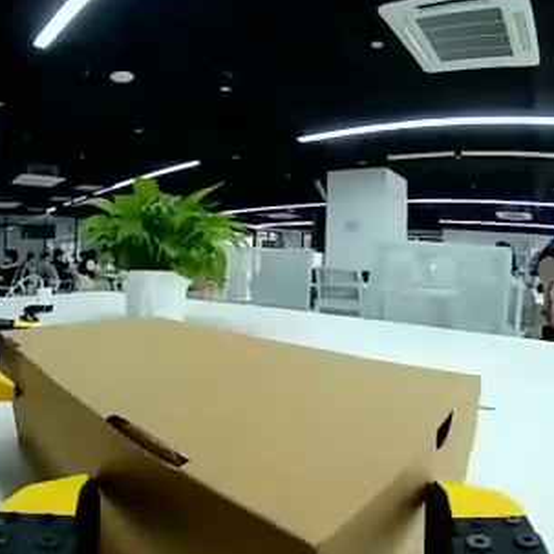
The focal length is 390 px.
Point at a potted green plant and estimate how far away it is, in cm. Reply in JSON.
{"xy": [158, 236], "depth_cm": 78.0}
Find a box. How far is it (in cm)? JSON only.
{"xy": [264, 468], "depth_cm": 9.1}
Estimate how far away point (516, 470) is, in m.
0.228
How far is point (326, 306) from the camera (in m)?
3.550
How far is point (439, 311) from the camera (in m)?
1.008
